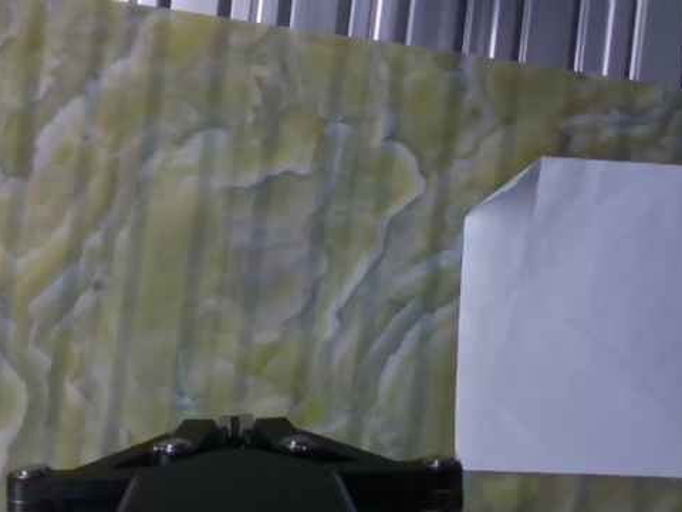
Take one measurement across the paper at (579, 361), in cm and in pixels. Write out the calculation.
Actual span ≈ 20.4 cm
Edges: (576, 472), (586, 161)
Apparent span = √((586 − 576)² + (472 − 161)²) = 311 px
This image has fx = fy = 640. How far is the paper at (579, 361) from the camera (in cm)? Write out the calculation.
Depth = focal length × actual span / apparent span = 640 × 20.4 / 311 = 42.0 cm
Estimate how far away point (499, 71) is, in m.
0.423
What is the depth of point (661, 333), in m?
0.425
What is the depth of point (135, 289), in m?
0.411
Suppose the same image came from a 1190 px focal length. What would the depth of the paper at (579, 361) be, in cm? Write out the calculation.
Depth = focal length × actual span / apparent span = 1190 × 20.4 / 311 = 78.1 cm
